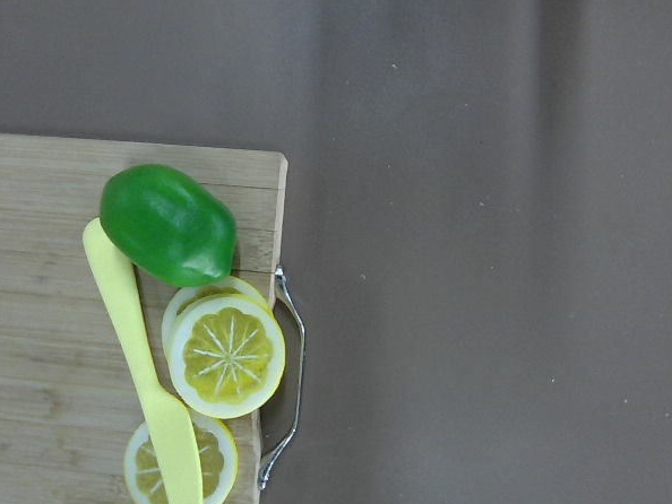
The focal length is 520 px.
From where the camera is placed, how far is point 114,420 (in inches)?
10.93

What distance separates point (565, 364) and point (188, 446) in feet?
0.66

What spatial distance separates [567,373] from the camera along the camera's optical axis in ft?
0.92

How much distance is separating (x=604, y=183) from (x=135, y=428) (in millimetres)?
285

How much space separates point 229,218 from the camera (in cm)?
24.9

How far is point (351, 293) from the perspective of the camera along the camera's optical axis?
290mm

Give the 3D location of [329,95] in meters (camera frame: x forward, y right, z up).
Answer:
(0.296, -0.004, 0.089)

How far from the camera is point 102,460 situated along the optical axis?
10.92 inches

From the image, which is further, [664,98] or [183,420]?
[664,98]

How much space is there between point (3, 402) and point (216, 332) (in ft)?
0.42

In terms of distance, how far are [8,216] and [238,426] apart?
0.556 ft

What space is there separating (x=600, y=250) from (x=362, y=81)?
0.16 m

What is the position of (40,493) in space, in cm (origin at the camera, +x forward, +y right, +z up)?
(27.9, -15.7, -12.8)

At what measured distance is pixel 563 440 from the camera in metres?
0.28

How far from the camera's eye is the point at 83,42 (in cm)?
30.6

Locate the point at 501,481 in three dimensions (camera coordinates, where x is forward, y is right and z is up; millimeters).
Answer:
(280, 89, -123)

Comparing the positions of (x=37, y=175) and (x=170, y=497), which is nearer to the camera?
(x=170, y=497)

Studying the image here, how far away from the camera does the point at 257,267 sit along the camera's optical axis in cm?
27.6

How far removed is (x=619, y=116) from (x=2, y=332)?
0.36m

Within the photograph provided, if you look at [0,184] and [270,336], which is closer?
[270,336]

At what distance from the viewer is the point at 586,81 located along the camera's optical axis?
0.29 metres
